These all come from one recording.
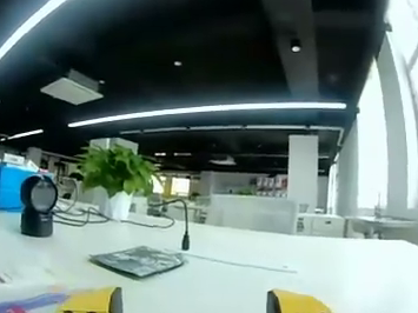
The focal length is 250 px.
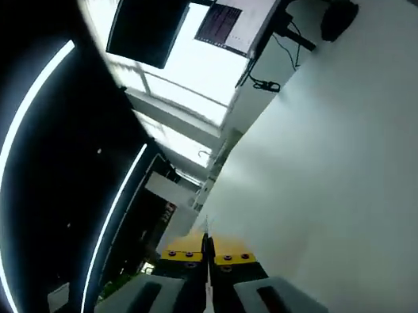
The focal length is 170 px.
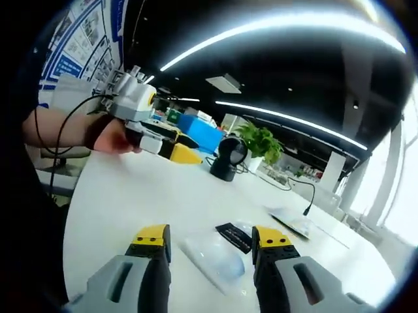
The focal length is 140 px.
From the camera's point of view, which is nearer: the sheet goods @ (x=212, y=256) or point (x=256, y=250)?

Pretty sure it's point (x=256, y=250).

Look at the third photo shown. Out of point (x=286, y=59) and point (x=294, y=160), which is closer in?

Point (x=286, y=59) is closer.

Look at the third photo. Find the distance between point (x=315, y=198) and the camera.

I'd estimate 0.87 metres.

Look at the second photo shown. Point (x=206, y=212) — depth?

Close to 0.71 metres.

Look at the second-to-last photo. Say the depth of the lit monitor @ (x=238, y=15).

0.44 metres or so.

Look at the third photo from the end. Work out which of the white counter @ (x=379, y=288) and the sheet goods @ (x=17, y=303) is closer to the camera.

The sheet goods is in front.

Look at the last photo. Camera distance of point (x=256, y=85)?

3.29 metres, roughly.

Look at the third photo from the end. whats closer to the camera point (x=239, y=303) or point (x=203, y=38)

Point (x=239, y=303) is nearer.

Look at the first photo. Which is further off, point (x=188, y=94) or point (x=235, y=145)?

Looks like point (x=235, y=145).

